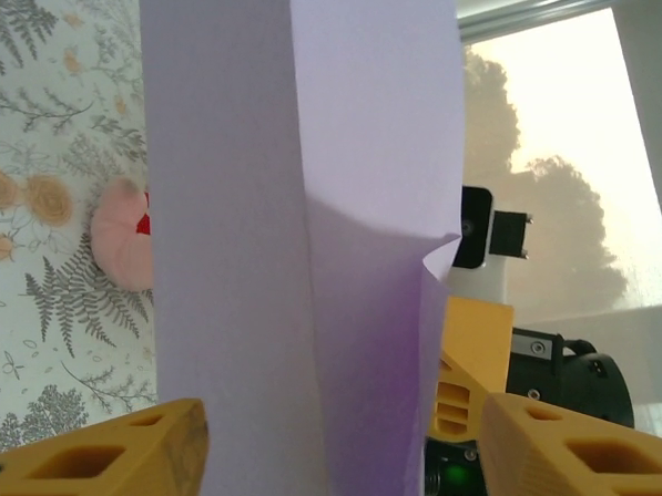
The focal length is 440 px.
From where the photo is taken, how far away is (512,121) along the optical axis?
0.80 m

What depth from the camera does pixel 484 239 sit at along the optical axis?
0.694ft

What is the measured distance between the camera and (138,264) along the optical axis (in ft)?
1.11

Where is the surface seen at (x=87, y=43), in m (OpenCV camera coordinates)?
(-0.224, -0.187, 0.400)

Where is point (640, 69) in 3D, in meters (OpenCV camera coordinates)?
(0.541, -0.313, 0.757)

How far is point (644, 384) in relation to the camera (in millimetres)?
694

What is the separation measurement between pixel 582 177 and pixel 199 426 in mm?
830

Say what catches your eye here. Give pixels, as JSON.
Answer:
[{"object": "paper", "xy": [261, 210]}]

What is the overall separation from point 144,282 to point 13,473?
11.96 inches

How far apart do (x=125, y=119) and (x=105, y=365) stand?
0.24 metres

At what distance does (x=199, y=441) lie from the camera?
89 millimetres

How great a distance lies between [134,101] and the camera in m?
0.45

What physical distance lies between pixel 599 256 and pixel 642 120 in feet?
0.81

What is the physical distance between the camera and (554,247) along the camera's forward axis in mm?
754

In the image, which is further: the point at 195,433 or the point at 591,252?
the point at 591,252

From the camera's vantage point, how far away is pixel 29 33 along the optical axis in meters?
0.34

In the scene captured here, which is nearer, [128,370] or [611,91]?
[128,370]

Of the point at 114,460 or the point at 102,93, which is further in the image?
the point at 102,93
